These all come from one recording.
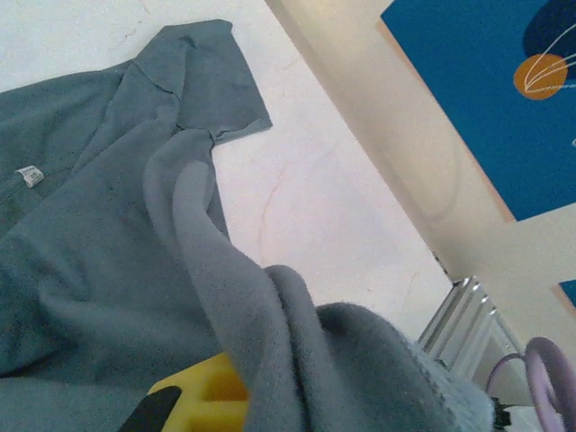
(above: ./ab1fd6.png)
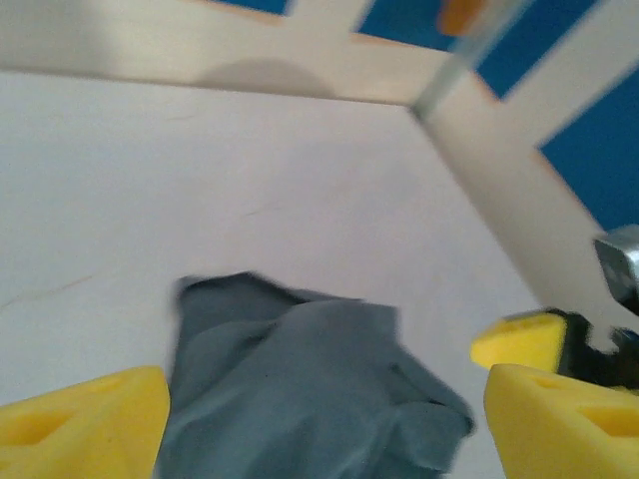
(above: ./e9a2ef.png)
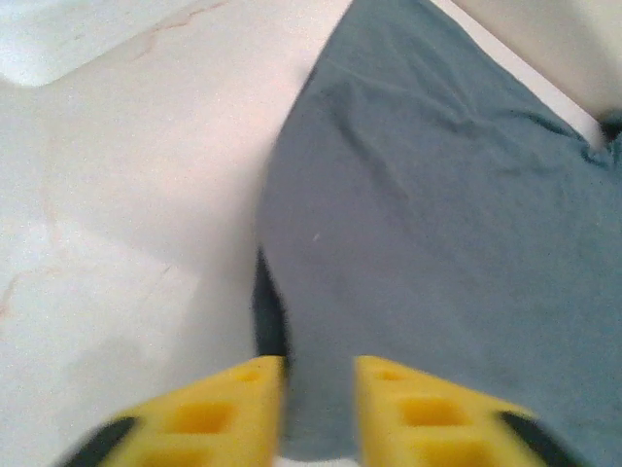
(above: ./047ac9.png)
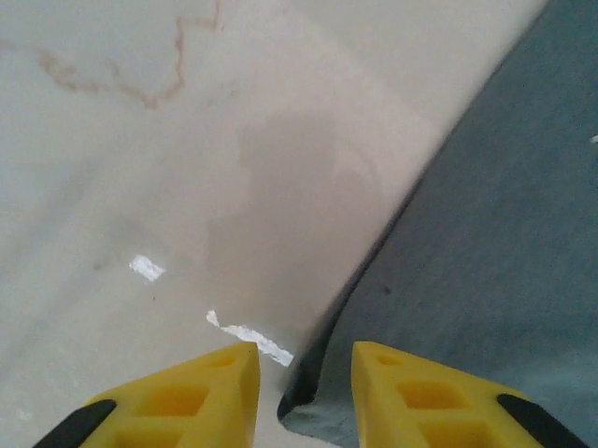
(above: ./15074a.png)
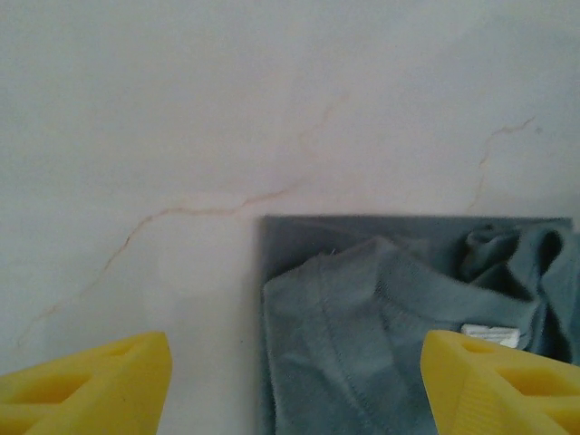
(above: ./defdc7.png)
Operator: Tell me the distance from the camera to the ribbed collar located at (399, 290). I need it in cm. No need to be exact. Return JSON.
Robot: {"value_cm": 16}
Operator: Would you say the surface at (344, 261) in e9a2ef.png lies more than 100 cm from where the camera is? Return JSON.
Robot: {"value": false}
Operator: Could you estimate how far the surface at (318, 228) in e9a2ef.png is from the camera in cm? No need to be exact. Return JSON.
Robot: {"value_cm": 52}
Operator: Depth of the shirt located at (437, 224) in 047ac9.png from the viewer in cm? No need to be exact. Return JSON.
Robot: {"value_cm": 33}
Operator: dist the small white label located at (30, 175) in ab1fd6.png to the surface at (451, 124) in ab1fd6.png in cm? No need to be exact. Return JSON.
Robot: {"value_cm": 59}
